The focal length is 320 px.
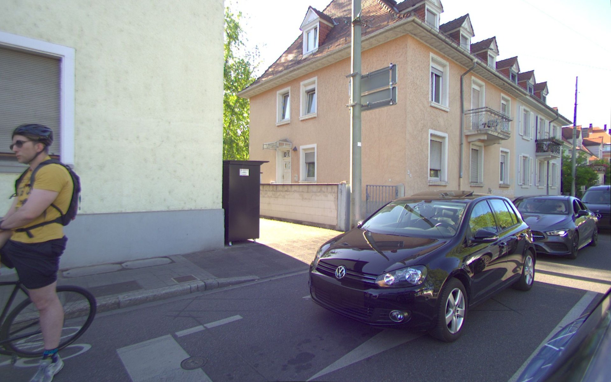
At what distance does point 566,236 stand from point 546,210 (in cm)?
115

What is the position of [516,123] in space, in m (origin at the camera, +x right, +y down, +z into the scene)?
(13.69, -3.90, 20.12)

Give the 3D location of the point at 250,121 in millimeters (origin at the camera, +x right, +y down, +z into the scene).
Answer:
(-3373, -4223, 20946)

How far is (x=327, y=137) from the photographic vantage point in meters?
15.4

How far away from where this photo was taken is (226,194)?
7670mm

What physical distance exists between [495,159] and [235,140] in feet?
65.9

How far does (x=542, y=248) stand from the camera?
7106 millimetres

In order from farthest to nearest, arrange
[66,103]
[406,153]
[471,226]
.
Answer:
[406,153], [66,103], [471,226]

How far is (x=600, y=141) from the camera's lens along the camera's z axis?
59366mm

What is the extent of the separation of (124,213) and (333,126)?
35.6ft

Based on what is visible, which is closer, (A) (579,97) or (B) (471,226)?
(B) (471,226)

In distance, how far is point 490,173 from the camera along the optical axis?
1751 centimetres

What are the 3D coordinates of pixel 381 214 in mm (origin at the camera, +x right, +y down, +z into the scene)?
(1229, 393, 4848)

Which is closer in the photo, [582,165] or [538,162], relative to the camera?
[538,162]

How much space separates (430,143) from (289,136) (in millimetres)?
7635

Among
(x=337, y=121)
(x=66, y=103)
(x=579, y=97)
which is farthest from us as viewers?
(x=579, y=97)

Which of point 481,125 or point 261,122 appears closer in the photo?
point 481,125

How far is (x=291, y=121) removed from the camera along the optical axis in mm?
17548

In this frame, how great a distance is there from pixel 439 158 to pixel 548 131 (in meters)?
17.3

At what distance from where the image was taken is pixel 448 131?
14250 mm

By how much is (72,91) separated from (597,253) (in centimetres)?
1174

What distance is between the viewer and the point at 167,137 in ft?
21.2

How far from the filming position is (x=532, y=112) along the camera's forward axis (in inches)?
877
